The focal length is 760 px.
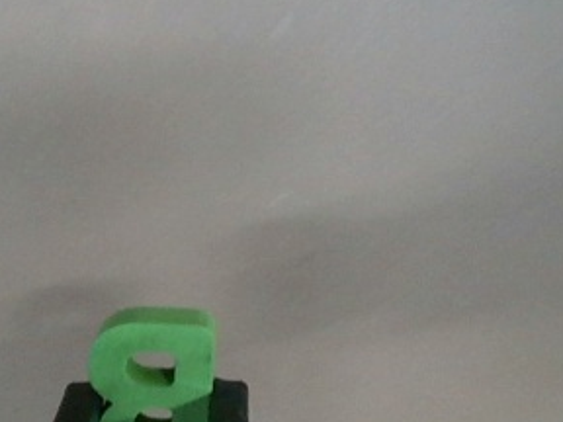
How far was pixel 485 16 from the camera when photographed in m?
0.196

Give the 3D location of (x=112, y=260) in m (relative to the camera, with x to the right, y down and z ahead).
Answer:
(-0.046, 0.013, 0.202)

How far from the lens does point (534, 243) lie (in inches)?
8.48

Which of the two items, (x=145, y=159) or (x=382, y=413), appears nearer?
(x=145, y=159)

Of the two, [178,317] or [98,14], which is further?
[98,14]

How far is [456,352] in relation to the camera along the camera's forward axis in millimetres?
222

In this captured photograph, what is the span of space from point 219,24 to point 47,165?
0.058m

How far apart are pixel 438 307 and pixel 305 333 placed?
1.47 inches

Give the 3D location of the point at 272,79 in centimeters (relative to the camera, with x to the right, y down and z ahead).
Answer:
(-0.3, -3.4, 19.4)

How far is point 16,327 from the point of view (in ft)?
0.671

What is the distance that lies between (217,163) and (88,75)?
40 millimetres

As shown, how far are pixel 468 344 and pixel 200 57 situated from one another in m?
0.110

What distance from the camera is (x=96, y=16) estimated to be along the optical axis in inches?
7.24

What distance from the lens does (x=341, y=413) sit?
22.3 centimetres

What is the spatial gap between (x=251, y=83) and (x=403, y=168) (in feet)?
0.154

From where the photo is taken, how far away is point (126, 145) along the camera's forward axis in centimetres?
19.4

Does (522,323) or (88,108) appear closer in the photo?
(88,108)

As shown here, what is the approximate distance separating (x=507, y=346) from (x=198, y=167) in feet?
0.332

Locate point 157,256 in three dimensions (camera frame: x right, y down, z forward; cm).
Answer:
(-3.4, 1.2, 20.3)

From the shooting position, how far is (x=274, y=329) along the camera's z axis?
21.3cm

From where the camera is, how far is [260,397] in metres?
0.219

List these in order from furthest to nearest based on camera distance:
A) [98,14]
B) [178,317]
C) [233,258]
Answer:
[233,258], [98,14], [178,317]

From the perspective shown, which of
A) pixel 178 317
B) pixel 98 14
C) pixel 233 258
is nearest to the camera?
pixel 178 317
